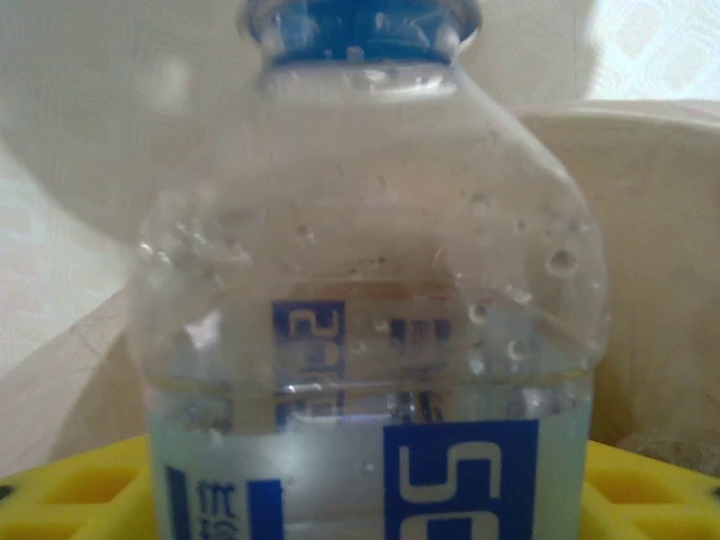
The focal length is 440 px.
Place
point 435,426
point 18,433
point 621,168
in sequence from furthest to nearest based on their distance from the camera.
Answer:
point 621,168
point 18,433
point 435,426

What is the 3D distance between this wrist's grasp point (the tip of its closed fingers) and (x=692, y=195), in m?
0.145

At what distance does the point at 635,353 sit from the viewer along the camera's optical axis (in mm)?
212

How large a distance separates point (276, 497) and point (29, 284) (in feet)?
1.275

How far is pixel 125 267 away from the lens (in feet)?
1.127

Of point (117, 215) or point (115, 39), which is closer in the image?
point (115, 39)

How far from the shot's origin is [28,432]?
0.140 m

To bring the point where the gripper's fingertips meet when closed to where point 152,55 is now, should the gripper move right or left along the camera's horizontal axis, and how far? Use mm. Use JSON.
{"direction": "left", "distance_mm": 112}

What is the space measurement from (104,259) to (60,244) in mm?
30

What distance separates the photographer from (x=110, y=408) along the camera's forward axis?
0.163m

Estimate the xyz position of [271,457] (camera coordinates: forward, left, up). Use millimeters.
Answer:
(51, 10, -21)

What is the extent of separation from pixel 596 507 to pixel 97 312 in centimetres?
17.5

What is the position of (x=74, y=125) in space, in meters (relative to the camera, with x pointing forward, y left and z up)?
(0.258, 0.168, 0.087)

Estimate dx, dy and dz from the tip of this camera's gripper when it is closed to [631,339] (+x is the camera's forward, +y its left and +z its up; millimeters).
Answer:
(117, -129, 5)

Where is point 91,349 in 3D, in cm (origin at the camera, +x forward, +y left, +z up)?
(16.1, 9.8, -2.8)

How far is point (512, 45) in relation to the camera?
0.253 meters

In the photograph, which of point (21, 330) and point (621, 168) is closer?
point (621, 168)

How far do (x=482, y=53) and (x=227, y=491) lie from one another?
0.269 meters

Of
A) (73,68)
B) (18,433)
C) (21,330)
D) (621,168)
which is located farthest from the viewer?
(21,330)

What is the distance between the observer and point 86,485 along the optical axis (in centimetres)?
6.9

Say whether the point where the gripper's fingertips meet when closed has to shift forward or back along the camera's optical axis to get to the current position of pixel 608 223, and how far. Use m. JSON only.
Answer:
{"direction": "forward", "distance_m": 0.094}

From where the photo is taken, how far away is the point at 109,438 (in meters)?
0.161

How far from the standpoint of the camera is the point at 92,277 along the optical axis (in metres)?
0.348

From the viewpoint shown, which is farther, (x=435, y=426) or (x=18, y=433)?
(x=18, y=433)

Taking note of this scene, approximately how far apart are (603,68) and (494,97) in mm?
68

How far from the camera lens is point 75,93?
0.245 meters

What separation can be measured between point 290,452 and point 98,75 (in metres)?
0.265
